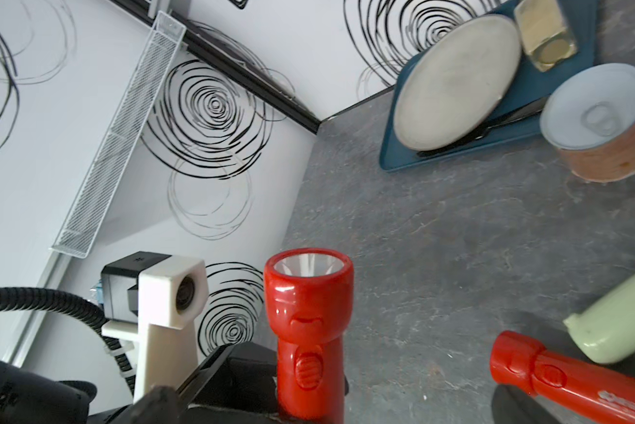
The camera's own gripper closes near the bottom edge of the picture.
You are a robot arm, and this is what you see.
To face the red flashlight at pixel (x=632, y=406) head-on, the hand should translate 19.2 cm to the right and 11.1 cm down.
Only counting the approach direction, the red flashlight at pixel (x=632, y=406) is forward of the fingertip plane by 7.7 cm.
